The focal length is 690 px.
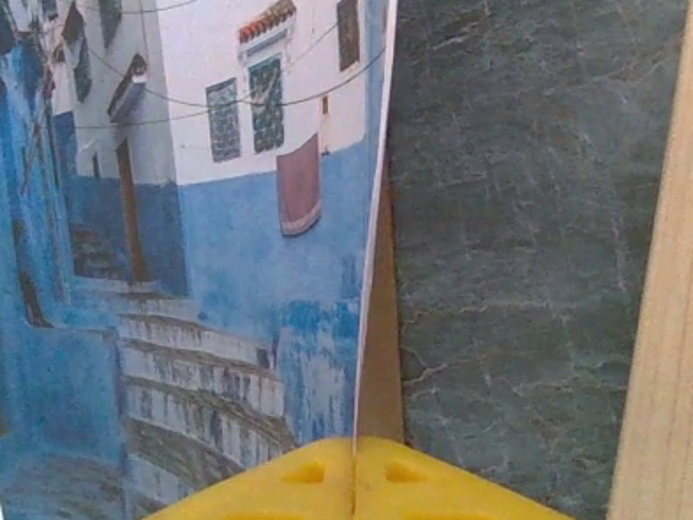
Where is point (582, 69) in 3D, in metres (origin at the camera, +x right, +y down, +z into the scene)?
(0.053, -0.043, 0.151)

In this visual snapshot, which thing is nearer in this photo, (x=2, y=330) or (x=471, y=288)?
(x=471, y=288)

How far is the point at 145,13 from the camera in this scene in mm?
205

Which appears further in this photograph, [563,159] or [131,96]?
[131,96]

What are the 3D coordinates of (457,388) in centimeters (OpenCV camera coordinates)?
(3.0, 3.4, 18.6)

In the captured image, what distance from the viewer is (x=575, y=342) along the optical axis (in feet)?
0.55

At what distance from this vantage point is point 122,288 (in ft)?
0.79

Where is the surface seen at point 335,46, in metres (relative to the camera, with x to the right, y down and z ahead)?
(-0.003, -0.054, 0.172)

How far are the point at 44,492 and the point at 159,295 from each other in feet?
0.40

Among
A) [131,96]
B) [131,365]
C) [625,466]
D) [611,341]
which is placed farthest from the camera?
[131,365]

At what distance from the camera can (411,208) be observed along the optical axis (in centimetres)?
18.1

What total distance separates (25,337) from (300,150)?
16.1 centimetres

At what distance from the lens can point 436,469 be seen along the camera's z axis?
82mm

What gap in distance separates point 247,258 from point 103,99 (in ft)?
0.25

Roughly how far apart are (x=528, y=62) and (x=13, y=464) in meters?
0.27

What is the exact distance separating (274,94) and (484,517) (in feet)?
0.45

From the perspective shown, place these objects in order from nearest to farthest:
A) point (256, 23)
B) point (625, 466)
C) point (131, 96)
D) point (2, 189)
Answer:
point (625, 466) → point (256, 23) → point (131, 96) → point (2, 189)

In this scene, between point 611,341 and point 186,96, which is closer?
point 611,341

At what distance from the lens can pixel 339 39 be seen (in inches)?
6.75

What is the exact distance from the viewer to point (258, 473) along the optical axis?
0.08 meters

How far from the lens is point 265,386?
209mm

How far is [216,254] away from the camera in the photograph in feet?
0.69
